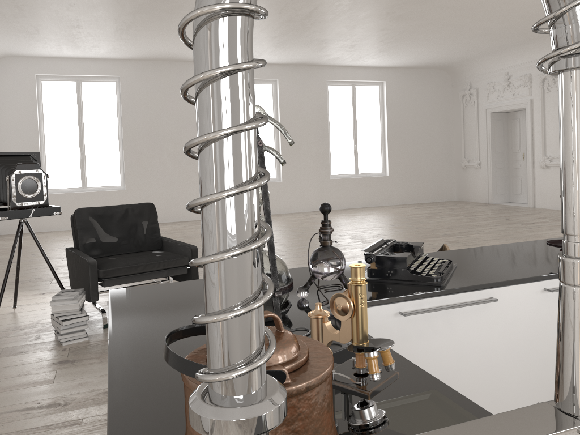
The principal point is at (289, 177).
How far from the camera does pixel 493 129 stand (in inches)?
522

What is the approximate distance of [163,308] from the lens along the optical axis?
159 cm

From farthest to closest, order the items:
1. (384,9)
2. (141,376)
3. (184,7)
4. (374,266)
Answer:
1. (384,9)
2. (184,7)
3. (374,266)
4. (141,376)

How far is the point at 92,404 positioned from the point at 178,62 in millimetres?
10066

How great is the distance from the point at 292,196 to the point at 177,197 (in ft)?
9.65

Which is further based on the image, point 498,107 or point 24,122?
point 498,107

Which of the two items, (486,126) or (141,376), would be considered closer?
(141,376)

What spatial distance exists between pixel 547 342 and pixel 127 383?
59.7 inches

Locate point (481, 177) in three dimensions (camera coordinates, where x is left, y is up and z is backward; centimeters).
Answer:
(-522, 0, -1364)

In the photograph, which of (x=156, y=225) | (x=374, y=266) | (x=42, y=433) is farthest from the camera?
(x=156, y=225)

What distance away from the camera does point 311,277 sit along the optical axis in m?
1.63

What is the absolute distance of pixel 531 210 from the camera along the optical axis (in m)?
11.3

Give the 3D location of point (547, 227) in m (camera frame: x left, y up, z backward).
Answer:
(-4.52, -0.88, -8.80)

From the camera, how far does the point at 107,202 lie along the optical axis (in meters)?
11.5

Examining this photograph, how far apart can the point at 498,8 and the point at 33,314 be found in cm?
829

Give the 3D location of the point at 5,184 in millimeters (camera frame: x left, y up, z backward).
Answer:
(2481, -65, -4364)

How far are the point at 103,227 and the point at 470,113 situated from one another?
11575 millimetres

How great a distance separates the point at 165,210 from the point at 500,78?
9.03 m

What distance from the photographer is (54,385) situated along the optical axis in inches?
123

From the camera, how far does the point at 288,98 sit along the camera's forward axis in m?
12.9

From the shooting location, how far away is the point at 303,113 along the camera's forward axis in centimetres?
1303

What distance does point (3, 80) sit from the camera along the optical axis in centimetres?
1070

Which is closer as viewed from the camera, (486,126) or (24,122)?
(24,122)
